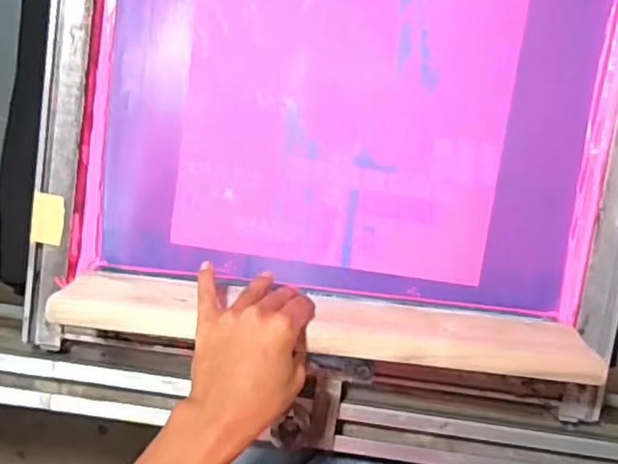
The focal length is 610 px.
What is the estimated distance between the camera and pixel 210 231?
2.035 feet

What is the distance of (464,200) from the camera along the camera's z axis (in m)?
0.608

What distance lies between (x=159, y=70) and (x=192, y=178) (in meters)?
0.110

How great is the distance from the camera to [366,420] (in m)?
0.609

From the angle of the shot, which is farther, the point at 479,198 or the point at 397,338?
the point at 479,198

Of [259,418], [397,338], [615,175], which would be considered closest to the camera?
[259,418]

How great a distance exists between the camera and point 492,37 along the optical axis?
582 millimetres

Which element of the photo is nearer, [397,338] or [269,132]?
[397,338]

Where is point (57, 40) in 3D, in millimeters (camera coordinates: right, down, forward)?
(-236, -180, 579)

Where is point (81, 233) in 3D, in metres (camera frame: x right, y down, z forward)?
(-0.227, 0.001, 0.616)

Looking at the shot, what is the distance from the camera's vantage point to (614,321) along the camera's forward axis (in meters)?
0.592

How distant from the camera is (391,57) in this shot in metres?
0.592

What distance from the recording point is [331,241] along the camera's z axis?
61.7 centimetres

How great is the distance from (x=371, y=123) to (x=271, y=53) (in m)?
0.119

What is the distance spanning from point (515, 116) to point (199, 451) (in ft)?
1.373

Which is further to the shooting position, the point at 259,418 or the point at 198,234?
the point at 198,234

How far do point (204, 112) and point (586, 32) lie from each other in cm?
37.5

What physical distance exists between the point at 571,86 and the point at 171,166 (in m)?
0.398

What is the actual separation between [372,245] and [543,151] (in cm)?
19.1

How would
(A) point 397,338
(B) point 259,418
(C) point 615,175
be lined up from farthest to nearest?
1. (C) point 615,175
2. (A) point 397,338
3. (B) point 259,418

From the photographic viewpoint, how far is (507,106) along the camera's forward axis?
1.946 ft

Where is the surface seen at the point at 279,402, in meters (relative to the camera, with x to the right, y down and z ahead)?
(-0.022, 0.130, 0.469)

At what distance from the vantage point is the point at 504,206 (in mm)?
609
